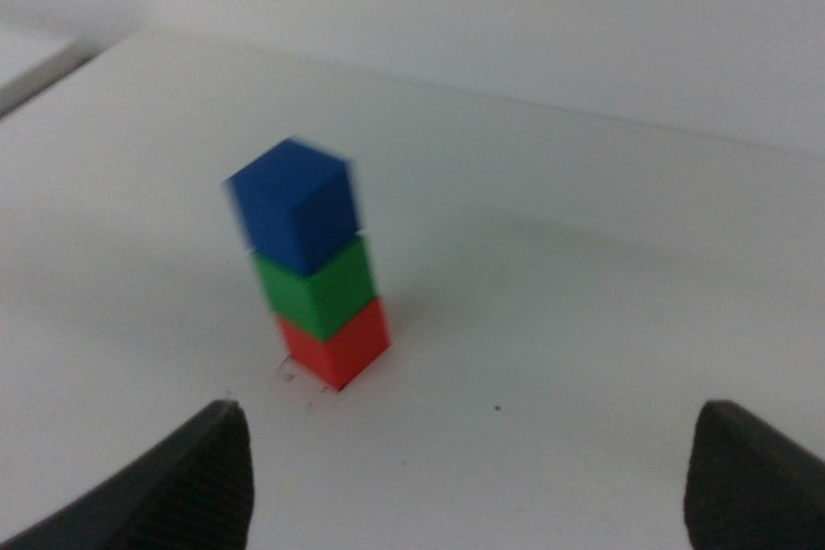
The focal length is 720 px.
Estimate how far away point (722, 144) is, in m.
0.645
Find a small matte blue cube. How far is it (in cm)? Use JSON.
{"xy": [291, 187], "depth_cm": 38.8}
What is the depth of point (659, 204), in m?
0.593
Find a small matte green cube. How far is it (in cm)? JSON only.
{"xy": [319, 298], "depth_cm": 42.3}
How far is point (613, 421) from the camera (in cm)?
44.5
